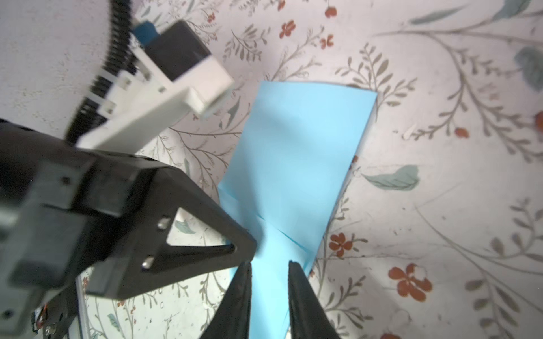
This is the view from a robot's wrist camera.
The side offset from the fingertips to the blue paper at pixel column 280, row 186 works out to 1 centimeter right.
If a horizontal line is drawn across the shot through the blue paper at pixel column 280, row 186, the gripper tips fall below it.
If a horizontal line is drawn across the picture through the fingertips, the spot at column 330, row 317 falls below it.
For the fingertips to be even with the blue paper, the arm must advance 6 centimeters.
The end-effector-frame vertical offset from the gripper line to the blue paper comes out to 1 centimeter up.
